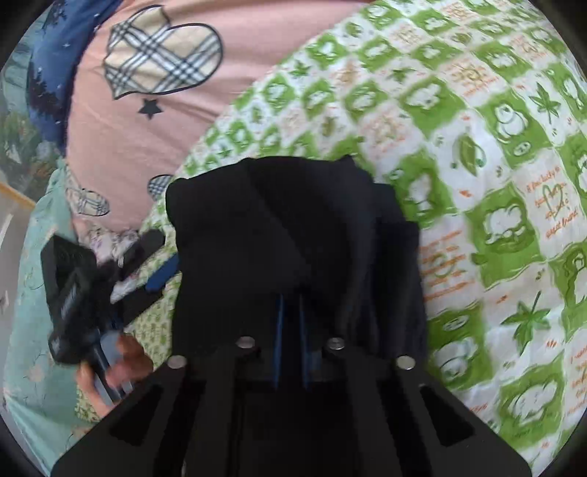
1. Checking: how far is the spot at pixel 329,128 from my camera right now?
A: 18 centimetres
B: 31 centimetres
A
2. Compute the depth of the spot at pixel 421,184 in camera coordinates.
A: 12 centimetres
B: 20 centimetres
C: 34 centimetres
A
3. Could you estimate how far the spot at pixel 196,78 is from the camera?
A: 36 centimetres
B: 23 centimetres
B
4. What's the spatial distance between the spot at pixel 476,222 and the spot at pixel 421,184?
A: 4 centimetres
B: 6 centimetres
C: 3 centimetres
A
5. Say the depth of the spot at pixel 476,222.
A: 1 centimetre
B: 9 centimetres
C: 2 centimetres
D: 4 centimetres
B
